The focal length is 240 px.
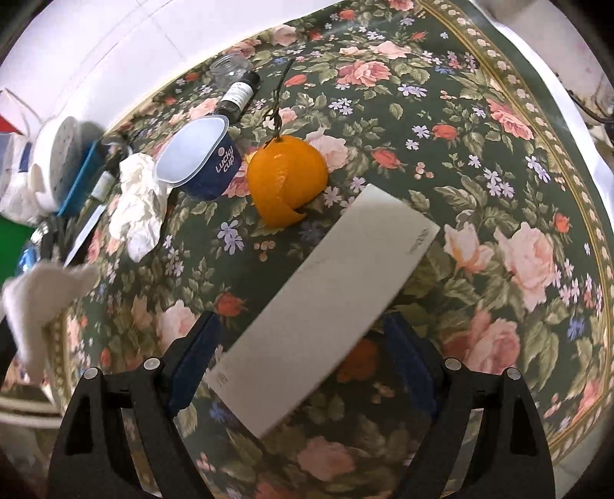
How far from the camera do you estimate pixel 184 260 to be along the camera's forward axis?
0.537ft

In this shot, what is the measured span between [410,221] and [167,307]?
17.7cm

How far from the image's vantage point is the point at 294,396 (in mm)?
110

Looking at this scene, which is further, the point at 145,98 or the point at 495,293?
the point at 145,98

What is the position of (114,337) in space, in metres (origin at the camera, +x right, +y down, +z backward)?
(-0.187, 0.085, -0.169)

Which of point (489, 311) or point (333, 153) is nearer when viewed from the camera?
point (489, 311)

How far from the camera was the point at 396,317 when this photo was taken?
0.317ft

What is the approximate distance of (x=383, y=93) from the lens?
16.0 centimetres

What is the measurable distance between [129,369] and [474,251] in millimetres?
280

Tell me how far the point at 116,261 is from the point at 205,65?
0.956 feet

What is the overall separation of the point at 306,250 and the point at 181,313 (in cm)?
10.1

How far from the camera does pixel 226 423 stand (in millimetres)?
116

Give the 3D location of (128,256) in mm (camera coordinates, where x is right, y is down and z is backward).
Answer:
(-174, 3, -191)

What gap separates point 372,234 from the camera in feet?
0.404

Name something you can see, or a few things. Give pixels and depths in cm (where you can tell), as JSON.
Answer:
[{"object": "flat white box", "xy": [326, 296], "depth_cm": 12.1}, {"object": "small dark bottle", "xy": [238, 96], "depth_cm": 18.6}, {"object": "empty blue Lucky Cup tub", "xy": [200, 157], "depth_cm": 14.2}, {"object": "orange peel", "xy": [286, 184], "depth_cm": 12.8}, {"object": "clear jar", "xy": [230, 69]}]

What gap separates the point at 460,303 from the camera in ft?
0.333

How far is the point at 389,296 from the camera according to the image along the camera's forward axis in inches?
4.36

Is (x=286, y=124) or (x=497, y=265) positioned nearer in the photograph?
(x=497, y=265)
